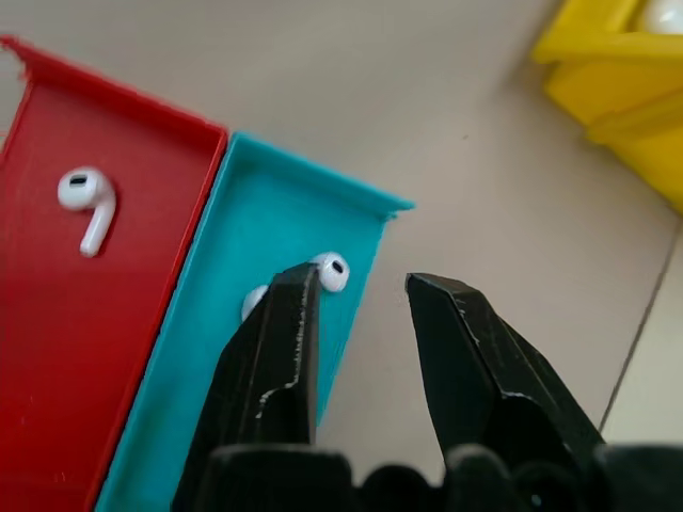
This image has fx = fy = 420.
**Is it the spot at pixel column 520, row 99 or the spot at pixel column 294, row 254 that's closer to the camera?**
The spot at pixel column 294, row 254.

**the depth at the spot at pixel column 330, row 280? Roughly is fine. Don't use digits.**
Six inches.

**How far away does the spot at pixel column 462, row 354 sit from the point where this was shot? Roughly is fine. Don't use digits.**
Three inches.

**depth of the spot at pixel column 26, row 131
Roughly is fine. Don't use digits.**
Six inches.

